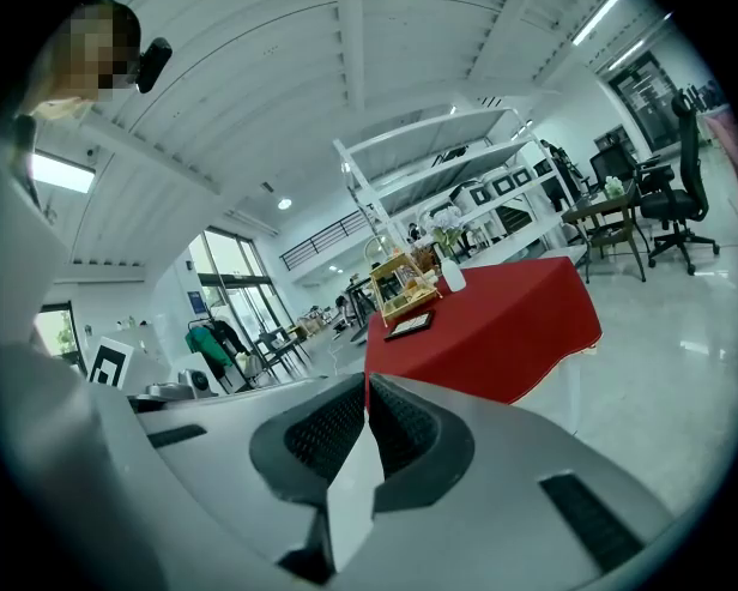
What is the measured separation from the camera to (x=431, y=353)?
0.36 metres

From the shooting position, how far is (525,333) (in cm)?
32.9

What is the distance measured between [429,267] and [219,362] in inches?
132.36

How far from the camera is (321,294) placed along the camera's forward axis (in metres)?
5.70

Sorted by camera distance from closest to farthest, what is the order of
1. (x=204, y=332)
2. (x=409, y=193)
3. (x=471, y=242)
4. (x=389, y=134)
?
(x=389, y=134) → (x=409, y=193) → (x=204, y=332) → (x=471, y=242)

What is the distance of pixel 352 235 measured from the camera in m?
5.56

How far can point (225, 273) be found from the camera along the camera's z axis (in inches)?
167.19

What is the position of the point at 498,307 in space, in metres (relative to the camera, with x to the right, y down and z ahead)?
(0.294, 0.030, 0.359)

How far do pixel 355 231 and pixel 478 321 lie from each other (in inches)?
222.26

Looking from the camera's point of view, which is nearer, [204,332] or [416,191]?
[416,191]

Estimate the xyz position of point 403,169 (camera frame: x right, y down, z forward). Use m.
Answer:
(0.368, -1.351, 1.683)

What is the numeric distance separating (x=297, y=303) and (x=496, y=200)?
18.979ft

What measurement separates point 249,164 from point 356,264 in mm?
4214

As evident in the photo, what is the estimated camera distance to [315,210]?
5616mm

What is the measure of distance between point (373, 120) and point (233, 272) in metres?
5.22

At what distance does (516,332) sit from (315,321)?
5.74m

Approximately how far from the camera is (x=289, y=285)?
18.817 feet

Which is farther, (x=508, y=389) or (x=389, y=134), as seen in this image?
(x=389, y=134)

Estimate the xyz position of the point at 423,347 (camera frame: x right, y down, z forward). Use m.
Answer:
(0.126, 0.120, 0.403)

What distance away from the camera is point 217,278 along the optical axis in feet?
12.55

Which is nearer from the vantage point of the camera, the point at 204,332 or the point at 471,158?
the point at 471,158

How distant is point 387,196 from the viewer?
114.7 cm

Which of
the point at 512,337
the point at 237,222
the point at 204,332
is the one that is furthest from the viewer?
the point at 237,222
